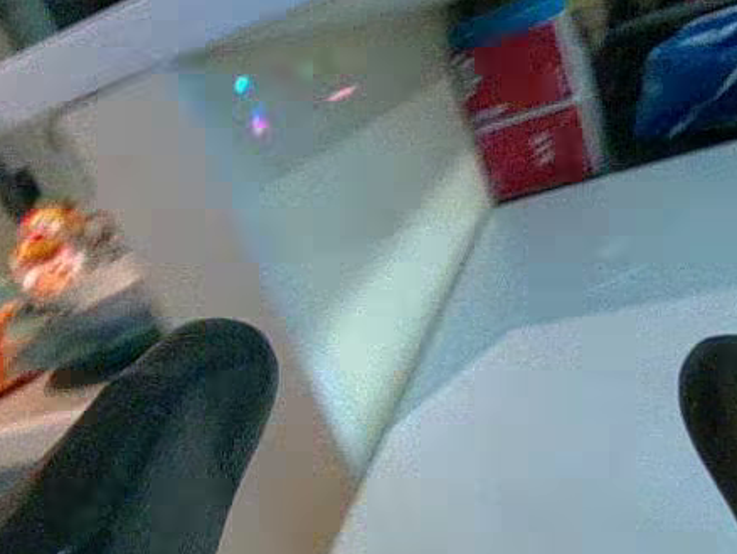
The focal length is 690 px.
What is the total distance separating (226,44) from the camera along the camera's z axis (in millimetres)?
404

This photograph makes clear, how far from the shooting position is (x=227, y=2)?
373 millimetres

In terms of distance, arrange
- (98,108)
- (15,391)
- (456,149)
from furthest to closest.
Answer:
(456,149) → (15,391) → (98,108)

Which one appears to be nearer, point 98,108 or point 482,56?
point 98,108

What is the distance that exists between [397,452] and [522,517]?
0.11m

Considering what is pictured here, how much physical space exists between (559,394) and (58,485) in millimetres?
390

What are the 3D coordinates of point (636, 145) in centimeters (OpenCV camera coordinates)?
(36.8, -18.0, 91.6)

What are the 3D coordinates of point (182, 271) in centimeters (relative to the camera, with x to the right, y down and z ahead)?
(-10.7, -0.3, 41.2)

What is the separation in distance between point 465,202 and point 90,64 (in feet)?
1.64

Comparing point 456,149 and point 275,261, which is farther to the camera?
point 456,149

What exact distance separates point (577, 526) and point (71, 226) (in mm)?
834

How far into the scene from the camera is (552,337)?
49.0 centimetres

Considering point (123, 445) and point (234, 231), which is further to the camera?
point (234, 231)

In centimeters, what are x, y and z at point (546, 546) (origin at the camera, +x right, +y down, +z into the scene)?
(8.2, 12.4, 30.7)

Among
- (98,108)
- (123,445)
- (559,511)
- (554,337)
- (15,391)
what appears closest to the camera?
(123,445)

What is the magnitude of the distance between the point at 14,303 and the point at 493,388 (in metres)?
0.65

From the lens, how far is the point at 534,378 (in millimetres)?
451

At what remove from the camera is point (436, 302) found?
0.65 m

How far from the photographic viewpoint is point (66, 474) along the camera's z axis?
65 millimetres

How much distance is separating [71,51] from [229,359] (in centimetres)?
36.1

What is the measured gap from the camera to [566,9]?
2.808 feet

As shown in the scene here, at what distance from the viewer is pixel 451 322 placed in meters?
0.58

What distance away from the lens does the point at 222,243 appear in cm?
40.5
